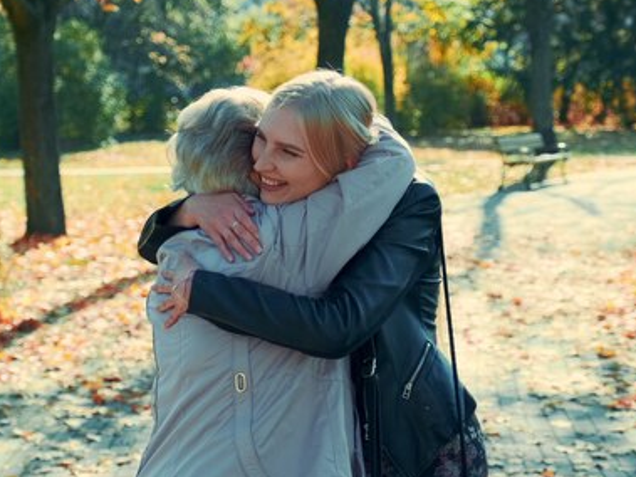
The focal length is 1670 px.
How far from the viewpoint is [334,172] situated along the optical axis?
2.83m

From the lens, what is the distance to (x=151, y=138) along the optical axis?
45138 mm

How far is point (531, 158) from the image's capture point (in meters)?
24.5

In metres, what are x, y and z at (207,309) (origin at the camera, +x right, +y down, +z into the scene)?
(-0.18, 0.11, 2.71)

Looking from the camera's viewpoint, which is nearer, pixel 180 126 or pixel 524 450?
pixel 180 126

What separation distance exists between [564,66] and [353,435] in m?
44.2

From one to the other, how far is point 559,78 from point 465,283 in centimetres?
3299

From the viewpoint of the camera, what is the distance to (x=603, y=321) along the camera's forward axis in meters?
12.0

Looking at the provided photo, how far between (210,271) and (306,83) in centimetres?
35

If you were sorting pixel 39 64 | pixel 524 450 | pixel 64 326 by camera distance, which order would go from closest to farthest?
pixel 524 450, pixel 64 326, pixel 39 64

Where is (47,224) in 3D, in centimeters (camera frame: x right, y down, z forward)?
(-286, -15, 1778)

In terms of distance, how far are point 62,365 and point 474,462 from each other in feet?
25.4

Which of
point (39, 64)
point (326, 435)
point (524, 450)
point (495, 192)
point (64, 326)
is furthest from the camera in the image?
point (495, 192)

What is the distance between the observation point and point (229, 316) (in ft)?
8.84

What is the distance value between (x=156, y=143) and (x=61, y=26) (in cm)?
371

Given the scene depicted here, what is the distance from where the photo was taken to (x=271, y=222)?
9.11 feet

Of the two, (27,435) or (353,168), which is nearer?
(353,168)

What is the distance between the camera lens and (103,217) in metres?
20.7

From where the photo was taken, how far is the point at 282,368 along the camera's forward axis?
110 inches

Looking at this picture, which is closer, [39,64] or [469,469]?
[469,469]

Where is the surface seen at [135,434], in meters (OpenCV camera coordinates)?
(-0.91, 0.98, 8.39)

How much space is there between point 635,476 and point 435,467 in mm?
4532

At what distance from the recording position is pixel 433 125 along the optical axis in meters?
46.0
